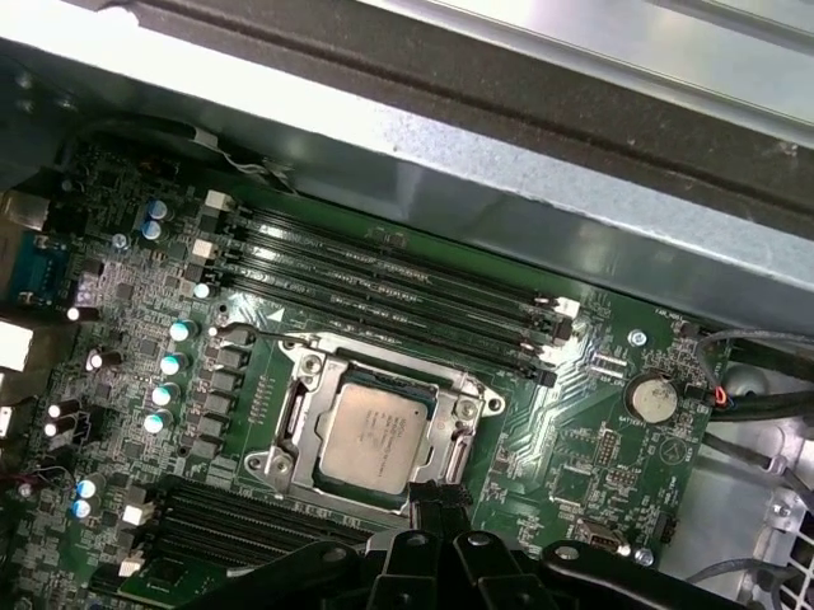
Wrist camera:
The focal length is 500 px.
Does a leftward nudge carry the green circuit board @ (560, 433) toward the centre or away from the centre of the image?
Toward the centre
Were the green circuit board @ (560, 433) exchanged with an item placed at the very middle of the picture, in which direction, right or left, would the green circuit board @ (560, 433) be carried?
Left
